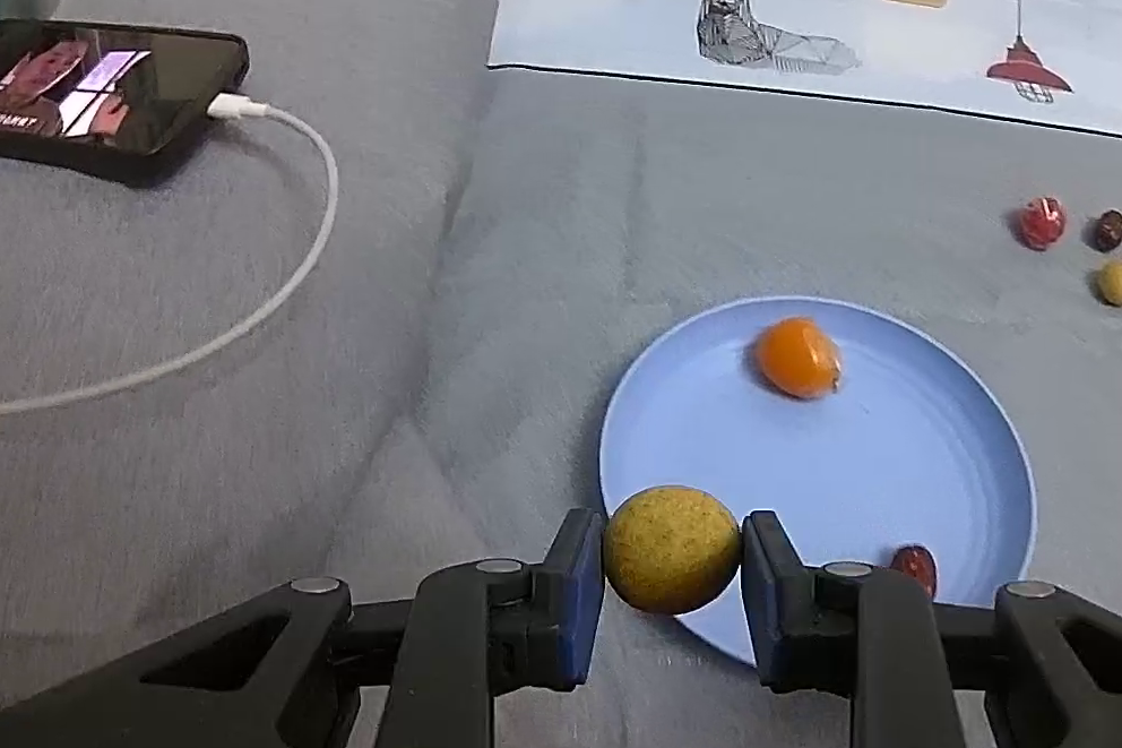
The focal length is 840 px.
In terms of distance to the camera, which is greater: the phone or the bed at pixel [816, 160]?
bed
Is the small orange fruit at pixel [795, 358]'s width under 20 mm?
No
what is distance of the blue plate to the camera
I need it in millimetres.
391
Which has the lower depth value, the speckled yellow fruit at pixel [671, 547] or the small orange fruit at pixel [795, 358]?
speckled yellow fruit
